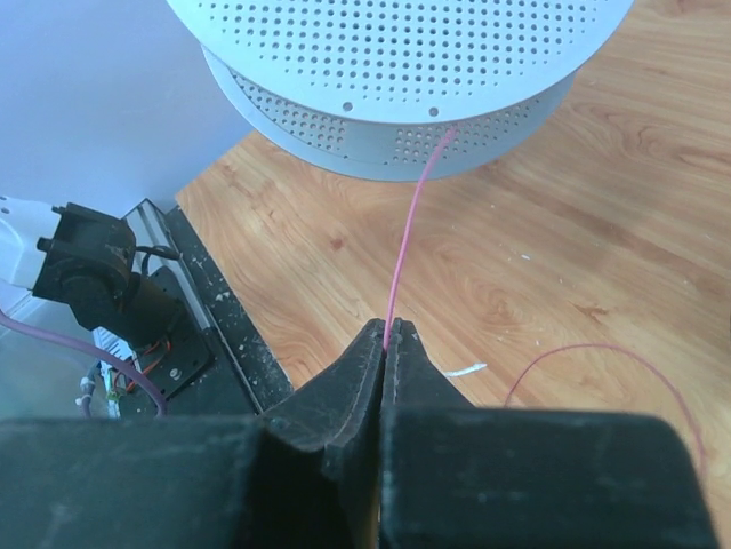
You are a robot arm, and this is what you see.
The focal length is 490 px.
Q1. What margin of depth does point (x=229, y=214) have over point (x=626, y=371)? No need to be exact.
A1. Point (x=229, y=214) sits 34 centimetres further back.

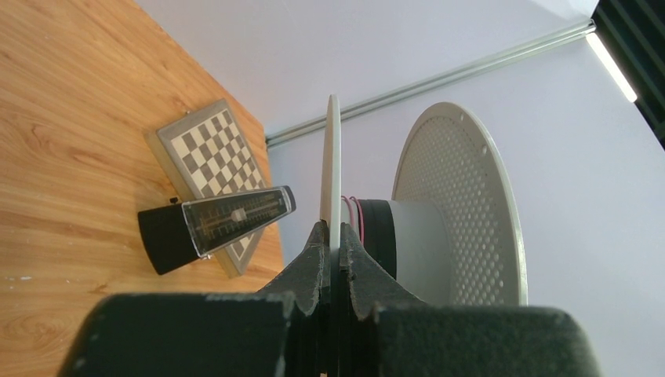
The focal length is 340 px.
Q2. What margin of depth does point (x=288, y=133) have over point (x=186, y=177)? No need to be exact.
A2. Point (x=288, y=133) sits 51 centimetres further back.

